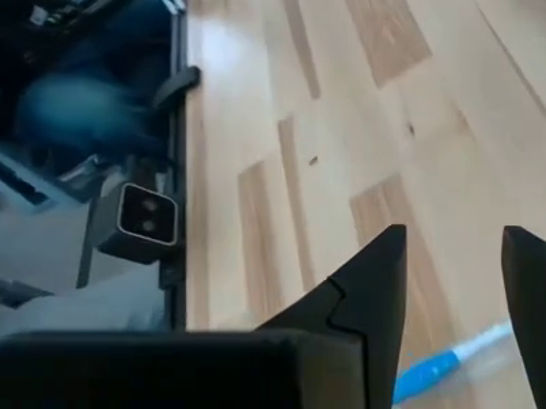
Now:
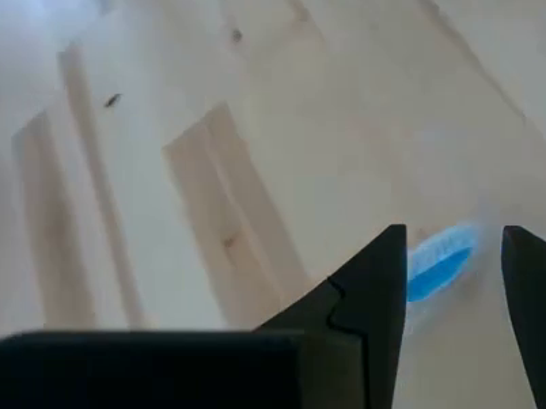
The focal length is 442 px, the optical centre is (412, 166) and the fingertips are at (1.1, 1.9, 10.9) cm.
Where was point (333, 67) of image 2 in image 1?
[481, 163]
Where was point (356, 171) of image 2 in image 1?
[491, 239]
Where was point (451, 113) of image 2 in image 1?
out of view
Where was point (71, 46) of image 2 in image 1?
[289, 117]
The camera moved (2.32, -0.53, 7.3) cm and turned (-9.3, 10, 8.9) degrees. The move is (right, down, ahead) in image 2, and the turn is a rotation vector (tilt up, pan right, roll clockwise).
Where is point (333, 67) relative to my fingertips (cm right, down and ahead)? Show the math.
Match in image 1: (481, 163)
Lens distortion: small
Corrected for the turn = (481, 163) rotated by (9.3, -10, -8.9) degrees = (397, 86)
Shift in x = 397 - 333 = 64 px
Pixels from centre = 397 - 412 = -15 px
Depth = (focal length * move right - pixels from centre * move ahead) / shift = (442 * 2.32 - (-15) * 7.3) / 64 = (1025.44 - (-109.5)) / 64 = 1134.94 / 64 = 17.7 cm
Right of the camera = (x - centre x) * depth / focal length = (333 - 412) * 17.7 / 442 = -3.2 cm
Down from the camera = (y - centre y) * depth / focal length = (67 - 166) * 17.7 / 442 = -4.0 cm
Offset = (right, down, depth) - fingertips = (-3.2, -4.0, 17.7) - (1.1, 1.9, 10.9) = (-4.3, -5.9, 6.8) cm
Would closing now pinch that exact spot? no
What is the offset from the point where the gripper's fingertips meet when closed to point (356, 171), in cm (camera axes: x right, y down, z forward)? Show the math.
Match in image 1: (491, 239)
Lens distortion: small
Corrected for the turn = (491, 239) rotated by (9.3, -10, -8.9) degrees = (417, 159)
Shift in x = 417 - 356 = 61 px
Pixels from centre = 417 - 412 = 5 px
Depth = (focal length * move right - pixels from centre * move ahead) / shift = (442 * 2.32 - 5 * 7.3) / 61 = (1025.44 - 36.5) / 61 = 988.94 / 61 = 16.2 cm
Right of the camera = (x - centre x) * depth / focal length = (356 - 412) * 16.2 / 442 = -2.1 cm
Down from the camera = (y - centre y) * depth / focal length = (171 - 166) * 16.2 / 442 = 0.2 cm
Offset = (right, down, depth) - fingertips = (-2.1, 0.2, 16.2) - (1.1, 1.9, 10.9) = (-3.2, -1.7, 5.3) cm
Would closing now pinch that exact spot? no
